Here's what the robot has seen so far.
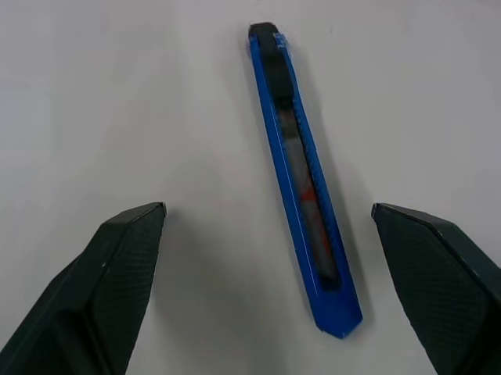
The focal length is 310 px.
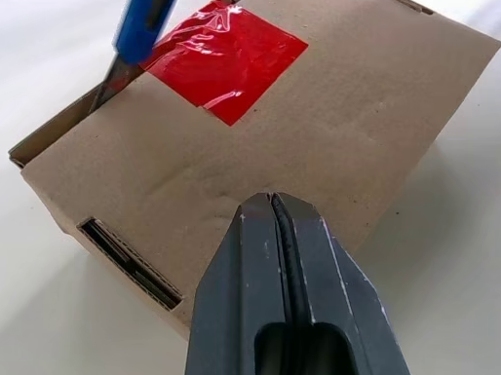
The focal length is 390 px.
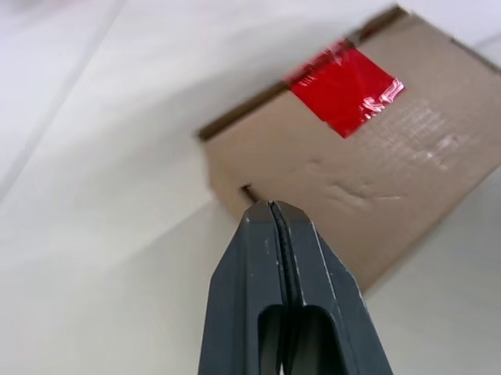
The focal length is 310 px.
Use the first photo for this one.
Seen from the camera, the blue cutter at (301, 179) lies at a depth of 4.3 in.
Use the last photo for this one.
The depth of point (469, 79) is 5.5 in.
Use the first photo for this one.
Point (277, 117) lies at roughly 4.5 in from the camera.
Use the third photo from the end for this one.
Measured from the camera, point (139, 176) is 4.3 in away.
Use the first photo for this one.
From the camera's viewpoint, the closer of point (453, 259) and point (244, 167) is point (453, 259).
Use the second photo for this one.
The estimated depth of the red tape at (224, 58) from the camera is 5.0 in.
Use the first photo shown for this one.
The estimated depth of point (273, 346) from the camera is 3.8 in.
